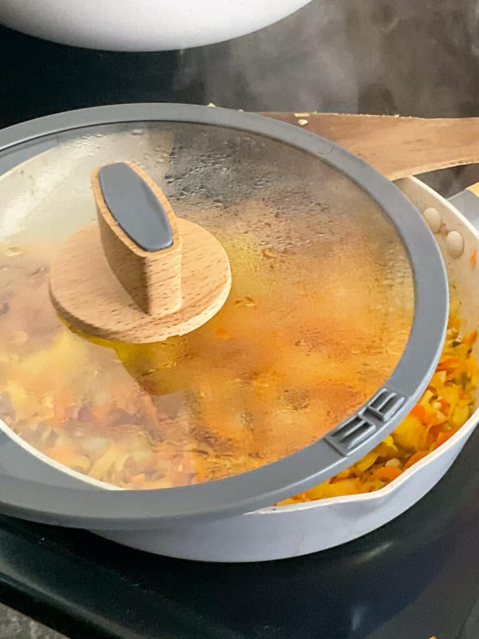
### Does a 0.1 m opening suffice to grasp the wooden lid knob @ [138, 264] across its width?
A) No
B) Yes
B

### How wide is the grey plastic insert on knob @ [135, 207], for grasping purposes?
0.020 m.

